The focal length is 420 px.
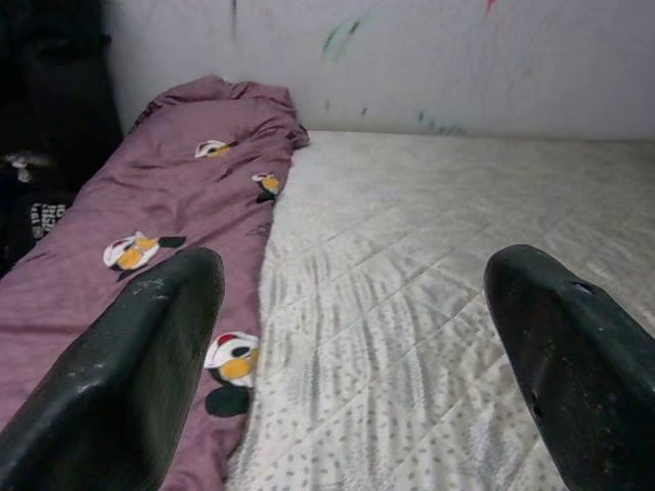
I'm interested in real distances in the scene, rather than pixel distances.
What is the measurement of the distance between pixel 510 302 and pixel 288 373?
1.580 feet

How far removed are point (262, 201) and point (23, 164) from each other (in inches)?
24.08

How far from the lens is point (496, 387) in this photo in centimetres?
53.3

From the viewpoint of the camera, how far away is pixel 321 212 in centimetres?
88.3

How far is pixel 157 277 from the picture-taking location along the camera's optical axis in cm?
7.7

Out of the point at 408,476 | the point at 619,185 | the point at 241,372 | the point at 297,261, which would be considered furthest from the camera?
the point at 619,185

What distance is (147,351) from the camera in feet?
0.204

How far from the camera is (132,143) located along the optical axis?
1.006m

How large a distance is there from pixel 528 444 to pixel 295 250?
469 millimetres

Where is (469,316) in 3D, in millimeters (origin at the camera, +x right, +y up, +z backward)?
(215, -107, -640)

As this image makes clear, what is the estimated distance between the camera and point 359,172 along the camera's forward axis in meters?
1.056

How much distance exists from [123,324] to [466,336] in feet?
1.964

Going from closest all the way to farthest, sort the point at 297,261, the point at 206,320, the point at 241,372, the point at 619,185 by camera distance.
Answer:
the point at 206,320
the point at 241,372
the point at 297,261
the point at 619,185

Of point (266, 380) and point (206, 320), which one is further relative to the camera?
point (266, 380)

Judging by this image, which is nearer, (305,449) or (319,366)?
(305,449)

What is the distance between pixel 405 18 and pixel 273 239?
0.789 meters

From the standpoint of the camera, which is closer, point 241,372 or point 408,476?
point 408,476

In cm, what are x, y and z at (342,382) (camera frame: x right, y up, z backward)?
(1.6, -17.2, -53.1)

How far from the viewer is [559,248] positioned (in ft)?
2.655

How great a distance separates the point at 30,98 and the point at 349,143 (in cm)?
77.8

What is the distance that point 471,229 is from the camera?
84.8cm

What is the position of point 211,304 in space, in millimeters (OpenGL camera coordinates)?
(-27, -13, -96)

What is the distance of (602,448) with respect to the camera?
0.062 m
